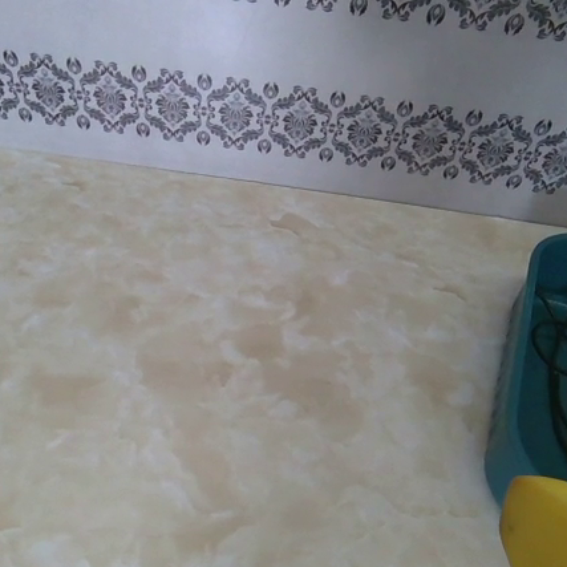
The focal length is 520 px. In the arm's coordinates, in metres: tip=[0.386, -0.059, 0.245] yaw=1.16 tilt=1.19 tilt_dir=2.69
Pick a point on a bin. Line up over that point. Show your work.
Bin: pixel (513, 412)
Going straight down, the gripper lands: below the image
Error right in the image ≈ 0.172 m
Error up in the image ≈ 0.121 m
Image right, in the arm's axes = (cos(yaw), sin(yaw)) = (cos(1.16), sin(1.16)) = (0.399, 0.917)
Image up, in the arm's axes = (-sin(yaw), cos(yaw)) = (-0.917, 0.399)
Move = error right · image right + error up · image up = 0.172 · (0.399, 0.917) + 0.121 · (-0.917, 0.399) = (-0.042, 0.206) m
Goal = tip + move = (0.386, -0.059) + (-0.042, 0.206) = (0.344, 0.147) m
Length of the move = √((-0.042)² + 0.206²) = 0.210 m
Lined up to begin with (within 0.02 m)? 0.210 ≥ 0.02, so no
